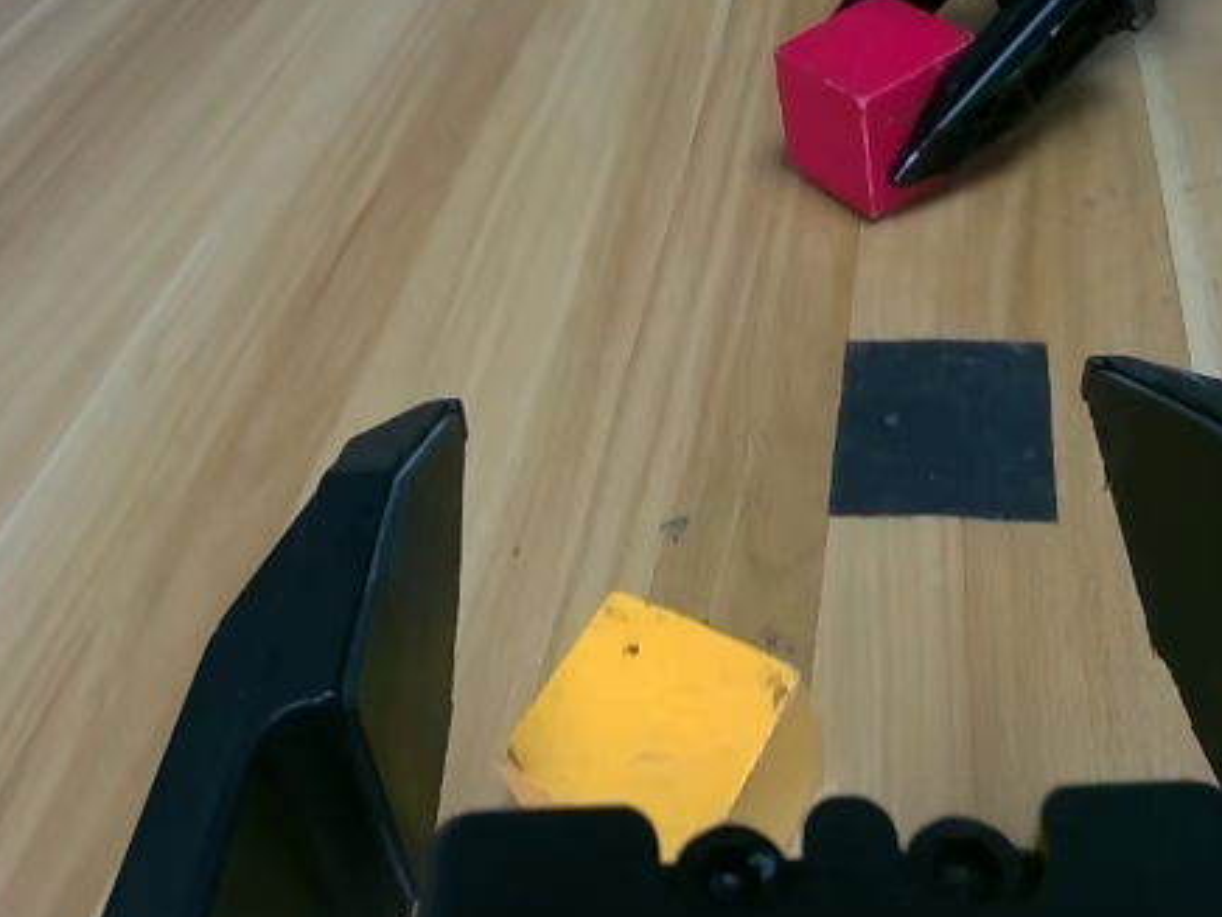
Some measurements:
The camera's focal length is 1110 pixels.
If I add a logo on one half, which half keeps it off the black square marker near column 943, row 436, left or right?
left
In a mirror-image copy of this picture, where would the red block near column 856, row 79 be relative to the yellow block near column 671, row 719: left or right?
left
If this scene were split into depth-ordered layers for compositing, would the layer for the red block near column 856, row 79 sit above the layer for the yellow block near column 671, row 719?
no
If you removed whichever of the red block near column 856, row 79 or the yellow block near column 671, row 719 is further left in the image, which would remain?
the red block
Would the lens need a shorter focus distance for the yellow block near column 671, row 719 than for the red block near column 856, row 79?
yes
